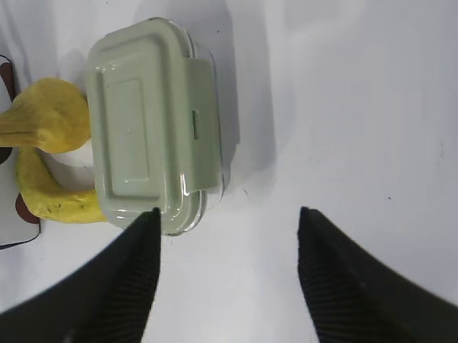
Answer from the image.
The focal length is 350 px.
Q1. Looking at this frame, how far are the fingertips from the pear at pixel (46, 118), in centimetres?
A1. Around 26 centimetres to the pear at pixel (46, 118).

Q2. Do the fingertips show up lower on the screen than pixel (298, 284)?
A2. No.

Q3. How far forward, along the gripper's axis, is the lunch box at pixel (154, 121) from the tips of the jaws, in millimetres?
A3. Around 119 millimetres forward.

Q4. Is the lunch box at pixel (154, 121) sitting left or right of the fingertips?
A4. Left.

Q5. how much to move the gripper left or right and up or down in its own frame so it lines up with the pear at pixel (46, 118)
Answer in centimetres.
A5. Move 16 centimetres left and 3 centimetres down.

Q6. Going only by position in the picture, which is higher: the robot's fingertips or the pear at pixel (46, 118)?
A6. The pear at pixel (46, 118) is higher in the picture.

